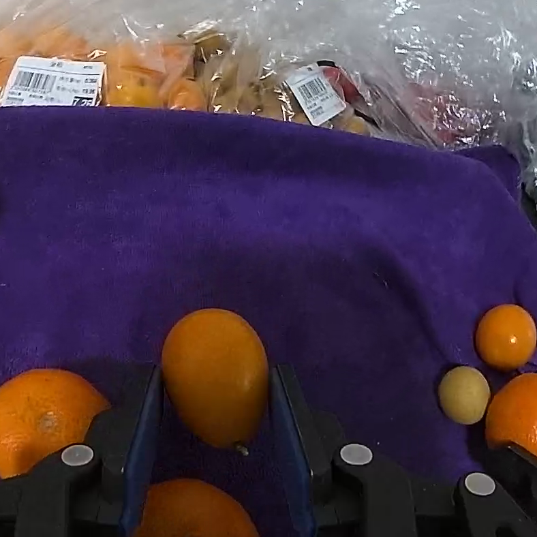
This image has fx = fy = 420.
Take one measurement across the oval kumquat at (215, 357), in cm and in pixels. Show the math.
Actual span ≈ 4.1 cm
Edge pixels: (215, 309), (215, 447)
Apparent span = 447 - 309 = 138 px
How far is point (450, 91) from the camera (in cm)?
25.9
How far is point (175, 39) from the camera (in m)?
0.234
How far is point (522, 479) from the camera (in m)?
0.108
